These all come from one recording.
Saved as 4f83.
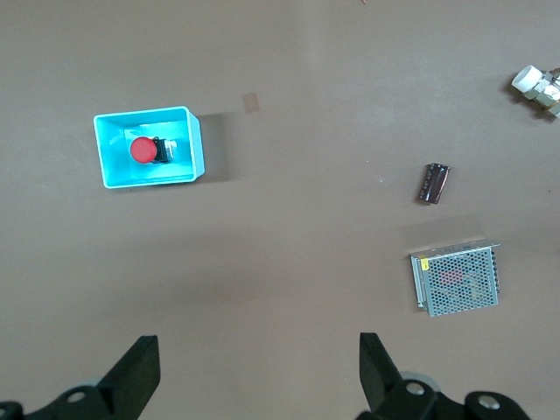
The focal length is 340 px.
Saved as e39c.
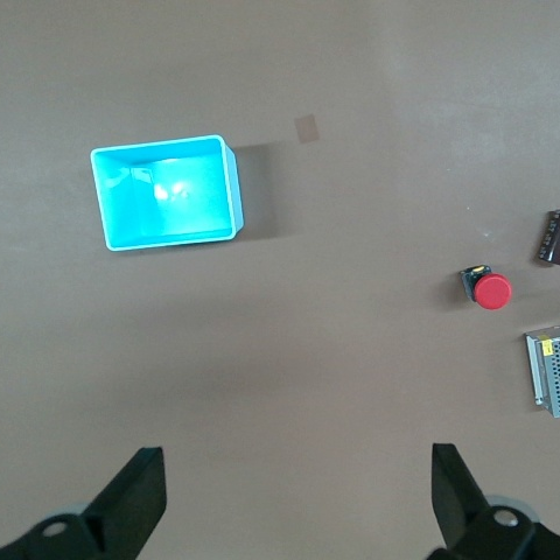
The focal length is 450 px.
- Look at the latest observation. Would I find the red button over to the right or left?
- Right
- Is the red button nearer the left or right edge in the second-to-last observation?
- Left
